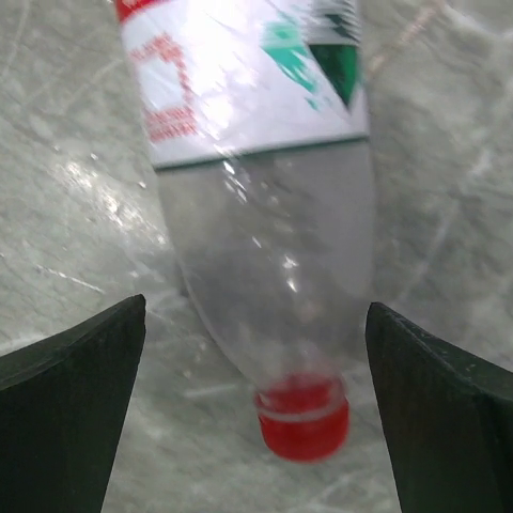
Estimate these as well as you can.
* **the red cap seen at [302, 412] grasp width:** 3.2cm.
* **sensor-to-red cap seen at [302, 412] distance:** 13.7cm.
